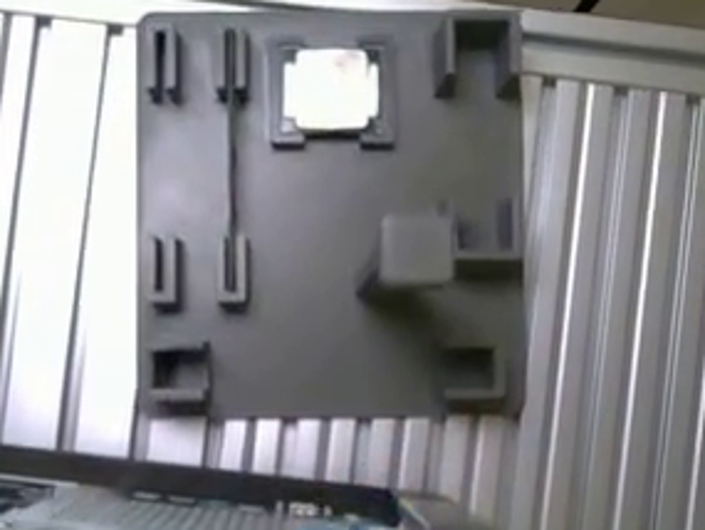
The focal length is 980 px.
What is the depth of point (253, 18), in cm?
52.0
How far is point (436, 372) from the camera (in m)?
0.516
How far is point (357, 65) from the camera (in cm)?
51.1
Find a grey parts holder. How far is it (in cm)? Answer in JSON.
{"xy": [330, 157], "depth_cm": 52.2}
